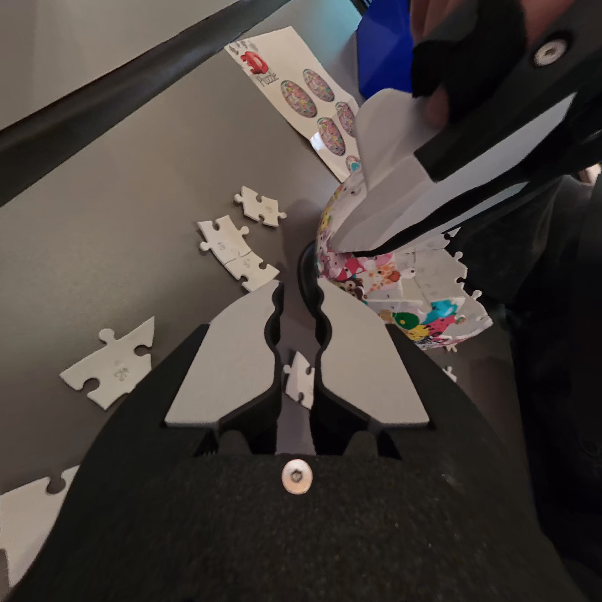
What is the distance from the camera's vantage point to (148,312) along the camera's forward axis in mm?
132

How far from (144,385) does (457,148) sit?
4.80 inches

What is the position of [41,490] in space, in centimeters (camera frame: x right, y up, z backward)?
(-9.6, -7.0, -9.3)

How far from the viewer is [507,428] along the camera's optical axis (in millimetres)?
342

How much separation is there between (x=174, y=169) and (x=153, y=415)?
0.158 meters

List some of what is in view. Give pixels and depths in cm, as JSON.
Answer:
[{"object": "grey counter", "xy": [114, 195], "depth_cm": 13.8}, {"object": "leaflet", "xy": [303, 94], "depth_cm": 27.9}]

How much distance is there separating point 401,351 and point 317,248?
8.5 cm

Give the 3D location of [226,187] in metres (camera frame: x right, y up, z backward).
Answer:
(-0.054, 0.082, -0.184)

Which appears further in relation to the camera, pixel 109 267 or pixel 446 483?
pixel 109 267

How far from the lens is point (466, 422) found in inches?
2.46

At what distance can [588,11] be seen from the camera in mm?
62

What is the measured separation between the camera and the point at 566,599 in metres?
0.039

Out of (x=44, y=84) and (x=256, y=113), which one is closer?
(x=44, y=84)

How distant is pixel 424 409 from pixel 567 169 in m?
0.134

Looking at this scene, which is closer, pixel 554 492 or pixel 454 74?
pixel 454 74

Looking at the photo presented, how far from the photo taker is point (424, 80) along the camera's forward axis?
8.8cm

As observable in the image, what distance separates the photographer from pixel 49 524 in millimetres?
92

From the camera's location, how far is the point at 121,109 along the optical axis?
15.4 centimetres
